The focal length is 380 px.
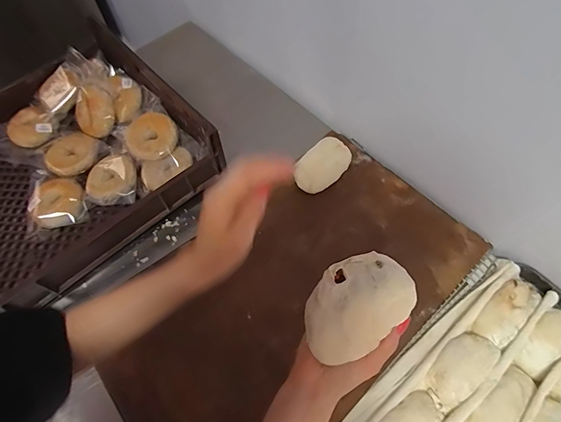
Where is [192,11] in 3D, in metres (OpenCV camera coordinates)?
(-0.312, -0.710, 1.339)

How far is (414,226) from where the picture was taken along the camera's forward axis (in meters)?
0.728

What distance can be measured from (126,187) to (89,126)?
18.2cm

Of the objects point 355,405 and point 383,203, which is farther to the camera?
point 383,203

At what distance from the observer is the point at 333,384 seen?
363mm

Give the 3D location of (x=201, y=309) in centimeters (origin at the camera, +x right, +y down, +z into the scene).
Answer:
(-13.3, 16.6, 63.6)

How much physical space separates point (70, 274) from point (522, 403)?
0.764 metres

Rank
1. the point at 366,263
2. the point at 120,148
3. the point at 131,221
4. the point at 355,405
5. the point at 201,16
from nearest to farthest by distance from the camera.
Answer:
the point at 366,263 → the point at 355,405 → the point at 131,221 → the point at 120,148 → the point at 201,16

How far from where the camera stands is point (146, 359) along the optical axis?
1.921 feet

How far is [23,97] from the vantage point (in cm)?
81.9

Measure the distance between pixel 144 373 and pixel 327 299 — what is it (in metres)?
0.380

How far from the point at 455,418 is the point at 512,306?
210 mm

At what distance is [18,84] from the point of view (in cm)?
82.2

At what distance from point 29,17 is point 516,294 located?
158.7cm

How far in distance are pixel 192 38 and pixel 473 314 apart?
91.8cm

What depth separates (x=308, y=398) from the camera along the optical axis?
1.190 ft

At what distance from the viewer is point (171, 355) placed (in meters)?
0.600

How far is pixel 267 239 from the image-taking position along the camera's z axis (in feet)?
2.381

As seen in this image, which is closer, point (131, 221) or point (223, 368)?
point (223, 368)

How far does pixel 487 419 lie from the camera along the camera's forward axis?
555 millimetres

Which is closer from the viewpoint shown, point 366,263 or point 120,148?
point 366,263

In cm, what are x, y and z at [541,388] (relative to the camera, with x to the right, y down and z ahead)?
(39.7, 27.0, 57.2)

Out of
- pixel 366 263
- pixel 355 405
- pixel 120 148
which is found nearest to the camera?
pixel 366 263
